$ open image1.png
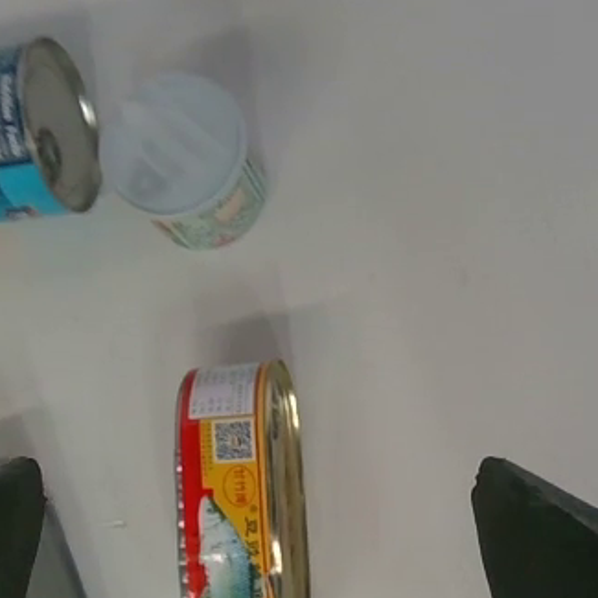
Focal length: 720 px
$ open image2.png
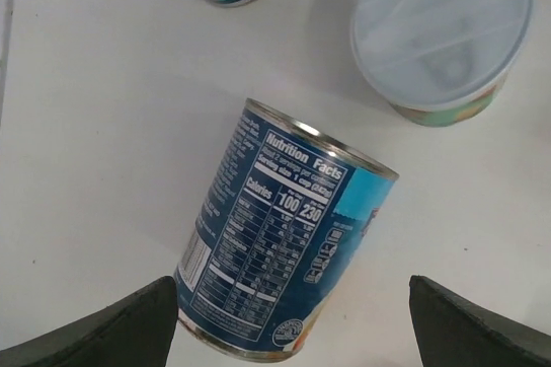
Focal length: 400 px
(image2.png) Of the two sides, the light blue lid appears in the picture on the right.
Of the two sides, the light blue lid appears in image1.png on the left.
